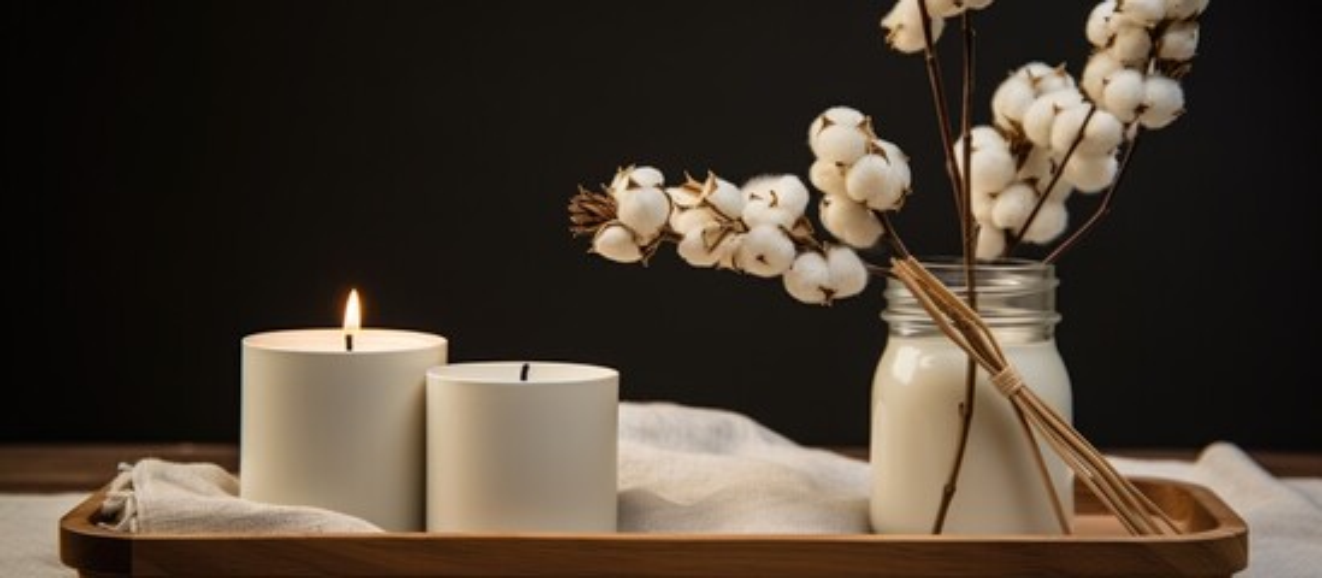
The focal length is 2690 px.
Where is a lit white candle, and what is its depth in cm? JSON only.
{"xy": [338, 420], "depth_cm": 110.3}
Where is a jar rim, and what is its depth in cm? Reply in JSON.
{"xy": [983, 263], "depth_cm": 115.0}
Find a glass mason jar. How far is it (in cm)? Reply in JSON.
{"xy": [937, 410], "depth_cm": 111.1}
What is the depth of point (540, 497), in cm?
108.2
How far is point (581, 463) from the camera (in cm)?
108.9
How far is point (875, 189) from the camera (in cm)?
107.9
